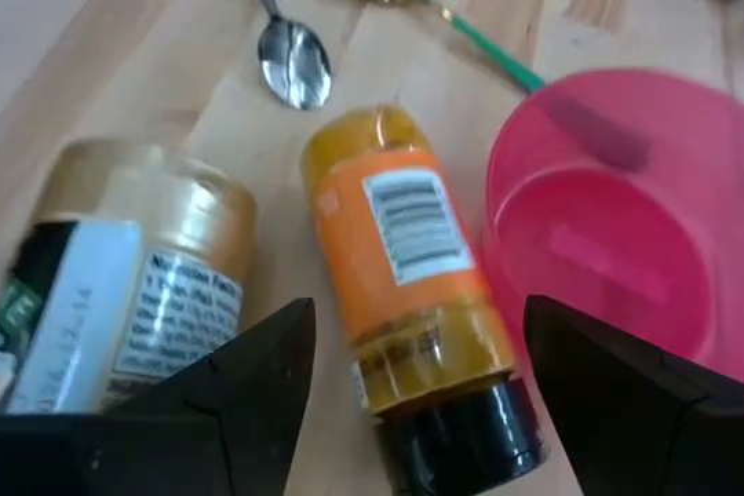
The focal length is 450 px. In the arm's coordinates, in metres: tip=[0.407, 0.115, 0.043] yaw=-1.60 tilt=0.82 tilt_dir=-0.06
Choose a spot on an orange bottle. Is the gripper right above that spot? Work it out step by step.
Orange bottle: at (411, 269)
Going straight down, the gripper lands at: (429, 325)
Offset right in the image ≈ -0.004 m
Offset up in the image ≈ 0.014 m
Image right, in the arm's axes = (cos(yaw), sin(yaw)) = (cos(-1.60), sin(-1.60)) = (-0.029, -1.000)
Image up, in the arm's axes = (-sin(yaw), cos(yaw)) = (1.000, -0.029)
Move = offset right * image right + offset up * image up = -0.004 * (-0.029, -1.000) + 0.014 * (1.000, -0.029) = (0.014, 0.004) m
Goal = tip + move = (0.407, 0.115) + (0.014, 0.004) = (0.421, 0.119) m
Distance to move = sqrt(0.014^2 + 0.004^2) = 0.015 m
Lined up (within 0.02 m)? 0.015 < 0.02, so yes
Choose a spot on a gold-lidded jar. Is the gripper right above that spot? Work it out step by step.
Gold-lidded jar: at (130, 303)
Going straight down, the gripper lands at: (429, 325)
Offset right in the image ≈ -0.069 m
Offset up in the image ≈ 0.001 m
Image right, in the arm's axes = (cos(yaw), sin(yaw)) = (cos(-1.60), sin(-1.60)) = (-0.029, -1.000)
Image up, in the arm's axes = (-sin(yaw), cos(yaw)) = (1.000, -0.029)
Move = offset right * image right + offset up * image up = -0.069 * (-0.029, -1.000) + 0.001 * (1.000, -0.029) = (0.003, 0.069) m
Goal = tip + move = (0.407, 0.115) + (0.003, 0.069) = (0.410, 0.184) m
Distance to move = sqrt(0.003^2 + 0.069^2) = 0.069 m
Lined up (within 0.02 m)? 0.069 >= 0.02, so no
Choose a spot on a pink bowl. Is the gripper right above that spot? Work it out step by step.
Pink bowl: at (626, 236)
Going straight down, the gripper lands at: (429, 325)
Offset right in the image ≈ 0.089 m
Offset up in the image ≈ 0.053 m
Image right, in the arm's axes = (cos(yaw), sin(yaw)) = (cos(-1.60), sin(-1.60)) = (-0.029, -1.000)
Image up, in the arm's axes = (-sin(yaw), cos(yaw)) = (1.000, -0.029)
Move = offset right * image right + offset up * image up = 0.089 * (-0.029, -1.000) + 0.053 * (1.000, -0.029) = (0.050, -0.091) m
Goal = tip + move = (0.407, 0.115) + (0.050, -0.091) = (0.457, 0.024) m
Distance to move = sqrt(0.050^2 + (-0.091)^2) = 0.104 m
Lined up (within 0.02 m)? 0.104 >= 0.02, so no
